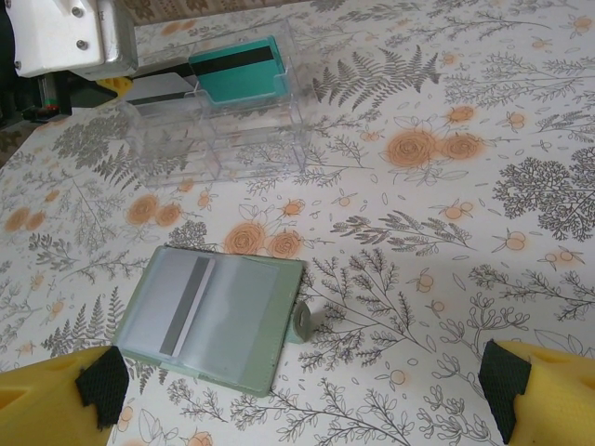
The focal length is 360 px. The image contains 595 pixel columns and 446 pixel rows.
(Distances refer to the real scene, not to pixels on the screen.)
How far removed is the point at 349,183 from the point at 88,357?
0.273m

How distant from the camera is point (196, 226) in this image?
364mm

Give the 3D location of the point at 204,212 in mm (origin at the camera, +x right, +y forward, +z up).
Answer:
(-98, 371, 11)

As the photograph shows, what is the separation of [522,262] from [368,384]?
0.133 meters

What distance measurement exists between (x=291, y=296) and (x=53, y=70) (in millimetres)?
224

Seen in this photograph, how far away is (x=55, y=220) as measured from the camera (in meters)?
0.450

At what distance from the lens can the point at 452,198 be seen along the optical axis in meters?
0.288

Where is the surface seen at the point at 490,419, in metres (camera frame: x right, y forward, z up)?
(0.109, 0.206, -0.113)

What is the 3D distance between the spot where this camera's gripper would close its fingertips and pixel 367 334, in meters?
0.172

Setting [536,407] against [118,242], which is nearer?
[536,407]

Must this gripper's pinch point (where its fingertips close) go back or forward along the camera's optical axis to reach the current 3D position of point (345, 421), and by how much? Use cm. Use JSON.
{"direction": "forward", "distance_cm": 13.7}

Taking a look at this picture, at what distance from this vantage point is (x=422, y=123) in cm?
33.8

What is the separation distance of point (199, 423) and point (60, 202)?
361 millimetres

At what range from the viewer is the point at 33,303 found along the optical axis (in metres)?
0.383

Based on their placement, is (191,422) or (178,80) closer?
(191,422)

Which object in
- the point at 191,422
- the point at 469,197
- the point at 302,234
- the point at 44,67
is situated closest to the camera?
the point at 44,67

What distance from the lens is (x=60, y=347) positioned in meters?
0.339

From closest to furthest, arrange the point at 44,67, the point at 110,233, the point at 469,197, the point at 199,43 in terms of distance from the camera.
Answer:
the point at 44,67 → the point at 469,197 → the point at 110,233 → the point at 199,43

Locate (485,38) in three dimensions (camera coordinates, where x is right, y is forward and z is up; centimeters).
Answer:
(19.0, 36.8, 18.9)

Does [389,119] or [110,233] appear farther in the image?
[110,233]

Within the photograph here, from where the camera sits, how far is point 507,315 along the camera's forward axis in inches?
9.10

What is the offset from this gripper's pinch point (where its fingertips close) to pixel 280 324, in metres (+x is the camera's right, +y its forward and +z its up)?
(-0.016, 0.178, -0.041)

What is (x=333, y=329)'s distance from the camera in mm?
264

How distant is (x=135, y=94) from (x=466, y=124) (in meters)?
0.344

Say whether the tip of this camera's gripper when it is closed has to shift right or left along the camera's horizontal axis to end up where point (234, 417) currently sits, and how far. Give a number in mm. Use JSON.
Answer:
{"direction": "left", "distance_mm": 47}

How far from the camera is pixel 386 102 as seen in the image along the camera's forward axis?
368 millimetres

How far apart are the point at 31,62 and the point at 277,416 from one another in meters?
0.284
